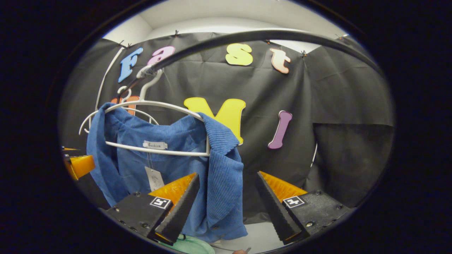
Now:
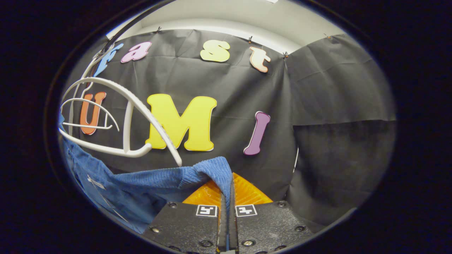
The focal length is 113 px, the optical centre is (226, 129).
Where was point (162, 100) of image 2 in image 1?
[198, 103]
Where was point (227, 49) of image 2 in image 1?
[249, 52]
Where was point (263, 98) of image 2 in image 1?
[285, 98]
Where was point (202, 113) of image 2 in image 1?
[233, 113]
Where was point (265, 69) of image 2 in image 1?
[286, 70]
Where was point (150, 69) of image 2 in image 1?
[181, 74]
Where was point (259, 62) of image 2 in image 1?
[280, 64]
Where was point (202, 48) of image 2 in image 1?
[227, 52]
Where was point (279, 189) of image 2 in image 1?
[297, 181]
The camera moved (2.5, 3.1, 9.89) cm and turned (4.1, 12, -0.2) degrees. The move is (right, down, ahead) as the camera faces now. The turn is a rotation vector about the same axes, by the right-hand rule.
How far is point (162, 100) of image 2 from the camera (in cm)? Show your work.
In image 1: (198, 103)
Lens distortion: too large to triangulate
Depth ≈ 45.4 cm
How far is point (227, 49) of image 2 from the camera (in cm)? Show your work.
In image 1: (249, 52)
Lens distortion: too large to triangulate
Depth ≈ 57.5 cm
